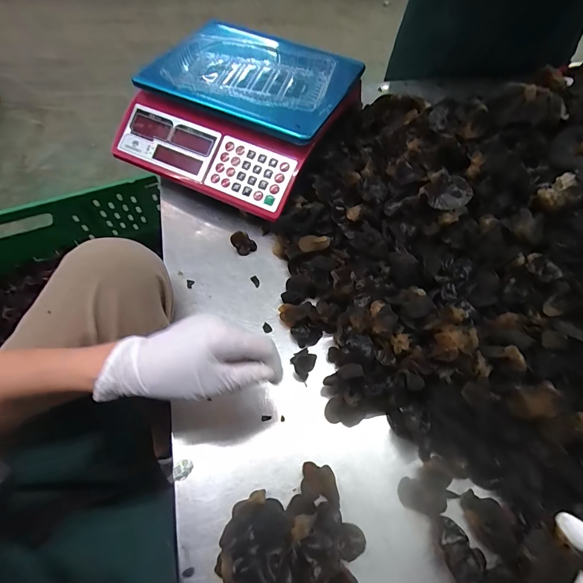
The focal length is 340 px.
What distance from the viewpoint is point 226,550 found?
0.289 metres

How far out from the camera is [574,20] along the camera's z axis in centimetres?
61.8

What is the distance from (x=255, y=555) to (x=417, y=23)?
0.875 meters

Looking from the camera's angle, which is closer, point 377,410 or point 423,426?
point 423,426

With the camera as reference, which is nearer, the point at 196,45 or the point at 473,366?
the point at 473,366

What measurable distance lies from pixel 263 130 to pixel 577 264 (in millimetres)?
402

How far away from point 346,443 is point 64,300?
1.038 ft

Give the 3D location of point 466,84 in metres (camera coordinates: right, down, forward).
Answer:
(0.361, -0.426, 0.697)

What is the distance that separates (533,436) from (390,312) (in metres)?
0.177

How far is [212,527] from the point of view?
31.8 cm

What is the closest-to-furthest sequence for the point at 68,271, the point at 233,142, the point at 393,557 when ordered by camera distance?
1. the point at 393,557
2. the point at 68,271
3. the point at 233,142

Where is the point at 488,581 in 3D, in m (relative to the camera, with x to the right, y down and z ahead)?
(0.168, 0.247, 0.288)

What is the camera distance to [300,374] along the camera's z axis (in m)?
0.388

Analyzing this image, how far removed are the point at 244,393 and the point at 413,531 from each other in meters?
0.208

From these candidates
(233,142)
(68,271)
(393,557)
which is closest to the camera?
(393,557)

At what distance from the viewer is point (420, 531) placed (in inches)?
12.38

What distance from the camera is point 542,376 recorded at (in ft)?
1.064

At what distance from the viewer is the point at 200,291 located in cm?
44.6

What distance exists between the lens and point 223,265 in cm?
46.9

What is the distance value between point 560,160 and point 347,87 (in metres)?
0.297

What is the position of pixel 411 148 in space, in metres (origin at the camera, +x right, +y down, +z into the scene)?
(0.147, -0.176, 0.414)

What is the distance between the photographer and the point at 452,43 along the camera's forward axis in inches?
25.04

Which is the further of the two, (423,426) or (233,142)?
(233,142)
